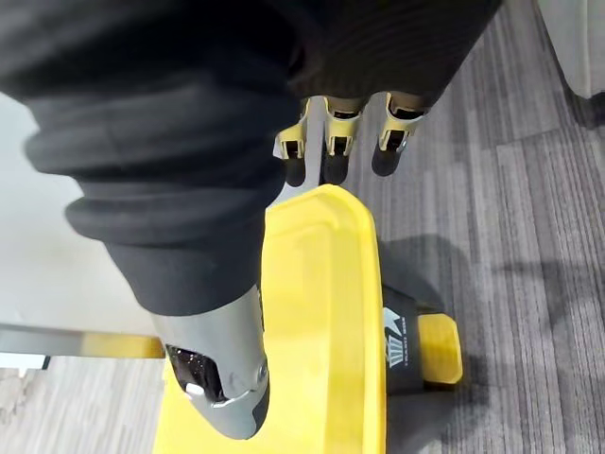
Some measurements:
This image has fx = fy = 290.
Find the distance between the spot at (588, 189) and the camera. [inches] 19.9 inches
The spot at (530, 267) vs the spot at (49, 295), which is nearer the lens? the spot at (49, 295)
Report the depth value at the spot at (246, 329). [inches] 2.8 inches
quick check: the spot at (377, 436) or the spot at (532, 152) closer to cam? the spot at (377, 436)
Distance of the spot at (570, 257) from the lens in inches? 19.3 inches
